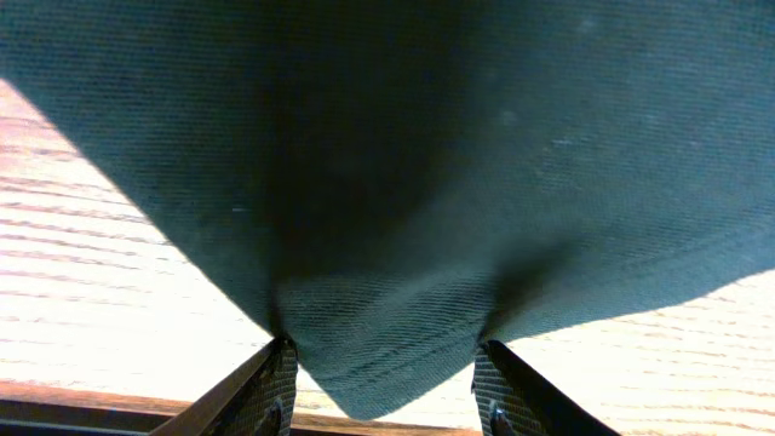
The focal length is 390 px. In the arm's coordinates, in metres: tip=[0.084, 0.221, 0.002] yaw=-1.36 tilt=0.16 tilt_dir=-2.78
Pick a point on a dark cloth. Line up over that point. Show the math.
Dark cloth: at (440, 173)
Spot straight below the gripper: (382, 333)
Gap right in the picture ≈ 0.012 m
Gap up in the picture ≈ 0.045 m
Picture right, in the arm's axes = (cos(yaw), sin(yaw)) = (cos(-1.36), sin(-1.36)) = (0.209, -0.978)
Picture up, in the arm's axes = (-sin(yaw), cos(yaw)) = (0.978, 0.209)
Move = gap right · picture right + gap up · picture up = 0.012 · (0.209, -0.978) + 0.045 · (0.978, 0.209) = (0.047, -0.002) m
Target = tip + move = (0.084, 0.221) + (0.047, -0.002) = (0.131, 0.219) m
Length of the move = √(0.047² + (-0.002)²) = 0.047 m
Lined up before moving (within 0.02 m)? 0.047 ≥ 0.02, so no
